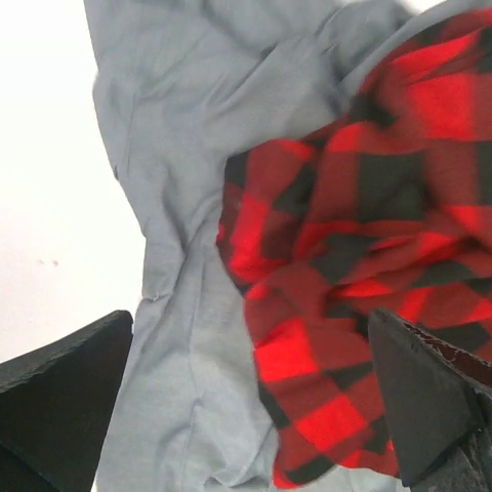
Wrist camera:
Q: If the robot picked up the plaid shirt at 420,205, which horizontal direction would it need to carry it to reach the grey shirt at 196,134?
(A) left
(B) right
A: A
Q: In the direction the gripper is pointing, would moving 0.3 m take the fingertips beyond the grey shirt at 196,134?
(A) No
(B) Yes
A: B
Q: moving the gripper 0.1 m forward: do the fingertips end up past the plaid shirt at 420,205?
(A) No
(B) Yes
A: B
